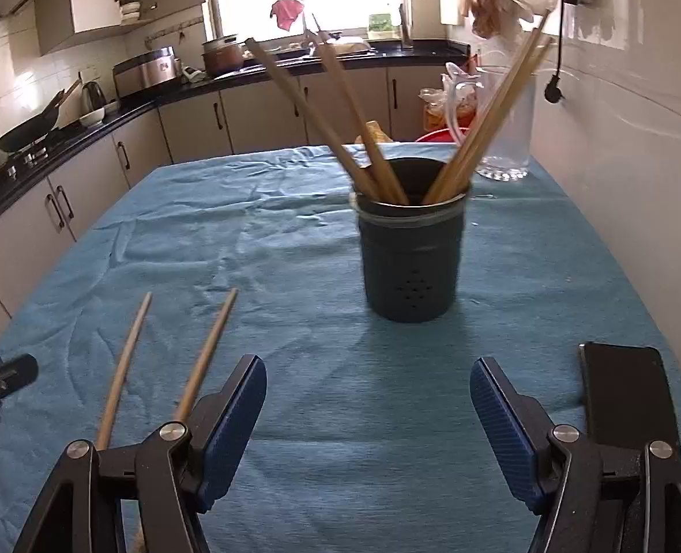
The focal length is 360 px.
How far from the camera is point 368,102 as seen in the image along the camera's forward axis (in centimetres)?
134.2

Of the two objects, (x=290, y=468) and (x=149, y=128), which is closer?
(x=290, y=468)

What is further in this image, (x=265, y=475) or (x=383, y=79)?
(x=383, y=79)

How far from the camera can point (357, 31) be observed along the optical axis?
5.337 ft

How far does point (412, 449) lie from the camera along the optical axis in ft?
0.603

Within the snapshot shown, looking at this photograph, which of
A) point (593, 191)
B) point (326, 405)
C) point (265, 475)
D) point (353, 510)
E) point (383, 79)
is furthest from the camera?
point (383, 79)

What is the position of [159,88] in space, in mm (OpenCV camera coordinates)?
(-904, -903, 1389)

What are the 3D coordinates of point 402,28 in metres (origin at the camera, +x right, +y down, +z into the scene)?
(0.294, -1.275, 1.475)

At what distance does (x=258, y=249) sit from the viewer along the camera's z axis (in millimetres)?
357

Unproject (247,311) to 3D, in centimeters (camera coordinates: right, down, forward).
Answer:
(-7.8, 2.9, 28.9)

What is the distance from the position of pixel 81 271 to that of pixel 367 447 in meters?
0.410

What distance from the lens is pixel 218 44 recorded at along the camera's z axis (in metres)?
1.489

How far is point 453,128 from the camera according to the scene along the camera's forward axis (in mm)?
453

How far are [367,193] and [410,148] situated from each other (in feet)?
1.163

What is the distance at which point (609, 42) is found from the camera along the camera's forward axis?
32.3 cm

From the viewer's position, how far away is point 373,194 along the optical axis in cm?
22.9

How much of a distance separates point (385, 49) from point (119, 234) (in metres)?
1.544

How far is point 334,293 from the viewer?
0.295 m

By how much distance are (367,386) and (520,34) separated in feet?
2.936

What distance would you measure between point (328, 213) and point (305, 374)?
0.215 m

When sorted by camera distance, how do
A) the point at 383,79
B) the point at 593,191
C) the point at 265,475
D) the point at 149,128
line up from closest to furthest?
1. the point at 265,475
2. the point at 593,191
3. the point at 383,79
4. the point at 149,128

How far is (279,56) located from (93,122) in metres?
1.051

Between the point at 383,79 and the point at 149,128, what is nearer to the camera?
the point at 383,79
